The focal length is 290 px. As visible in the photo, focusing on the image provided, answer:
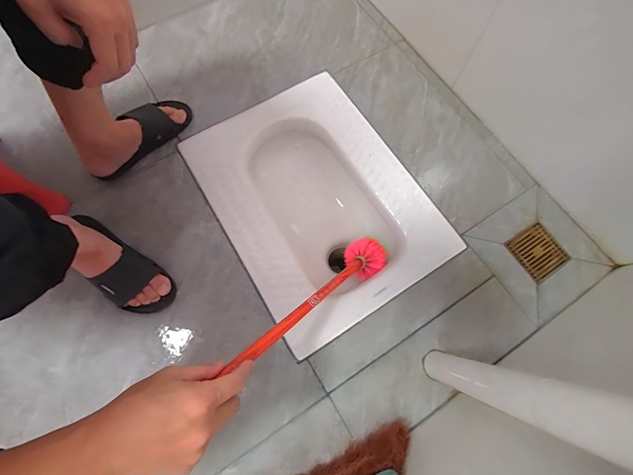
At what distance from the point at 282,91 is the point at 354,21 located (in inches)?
11.88

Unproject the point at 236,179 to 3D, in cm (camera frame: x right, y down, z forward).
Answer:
(-17.6, -12.8, 63.1)

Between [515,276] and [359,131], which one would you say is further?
[359,131]

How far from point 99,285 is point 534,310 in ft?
2.698

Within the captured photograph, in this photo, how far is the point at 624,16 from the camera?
430 mm

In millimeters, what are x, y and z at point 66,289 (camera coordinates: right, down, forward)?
(-473, 99, 543)

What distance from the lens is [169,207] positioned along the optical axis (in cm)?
60.9

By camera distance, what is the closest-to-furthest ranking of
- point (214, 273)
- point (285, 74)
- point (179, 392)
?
point (179, 392) → point (214, 273) → point (285, 74)

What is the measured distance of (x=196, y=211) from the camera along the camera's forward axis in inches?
24.01

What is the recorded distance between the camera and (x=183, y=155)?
2.119 ft

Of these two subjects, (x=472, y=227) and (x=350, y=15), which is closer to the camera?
(x=472, y=227)

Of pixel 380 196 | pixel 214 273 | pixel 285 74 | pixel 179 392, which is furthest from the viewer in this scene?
pixel 285 74

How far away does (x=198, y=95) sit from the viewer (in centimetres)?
69.6

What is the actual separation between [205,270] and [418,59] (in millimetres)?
736

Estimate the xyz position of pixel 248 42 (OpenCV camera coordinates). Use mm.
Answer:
(-179, -514, 753)

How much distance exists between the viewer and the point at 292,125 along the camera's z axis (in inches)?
26.99

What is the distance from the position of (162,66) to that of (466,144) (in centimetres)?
78.0

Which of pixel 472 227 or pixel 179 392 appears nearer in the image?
pixel 179 392

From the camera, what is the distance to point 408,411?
511 mm

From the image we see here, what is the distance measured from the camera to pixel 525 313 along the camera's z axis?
559 mm

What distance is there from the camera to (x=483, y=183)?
644 millimetres

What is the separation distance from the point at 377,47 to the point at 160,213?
68.9 centimetres

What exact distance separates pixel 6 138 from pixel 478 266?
1.083m
